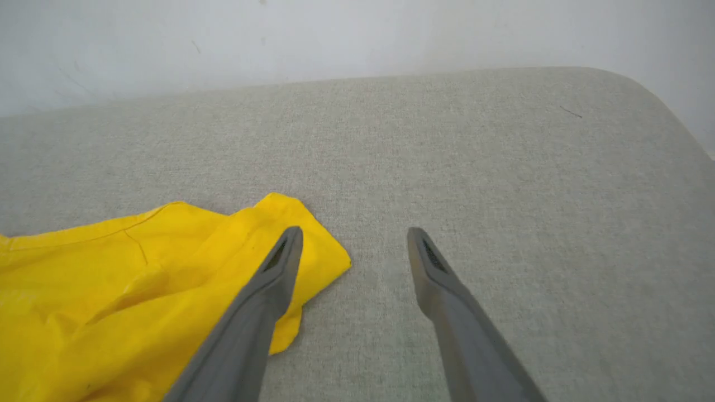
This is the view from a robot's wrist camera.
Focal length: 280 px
Checking: how far is the spot at (321, 202) from my camera right now?
A: 8.2 cm B: 12.9 cm C: 31.6 cm D: 20.2 cm
D
what depth is the spot at (617, 387) at
A: 13.1 cm B: 32.1 cm C: 20.5 cm
A
Is the spot at (237, 270) more distant from the camera than 10 cm?
A: Yes B: No
A
Using depth, how far is the spot at (581, 257) from the spot at (321, 202)?
A: 17.3 cm B: 5.2 cm C: 9.4 cm D: 31.6 cm
A
What's the camera depth reading for the spot at (205, 199)?
A: 38.8 cm B: 70.3 cm C: 127.6 cm D: 21.4 cm
D
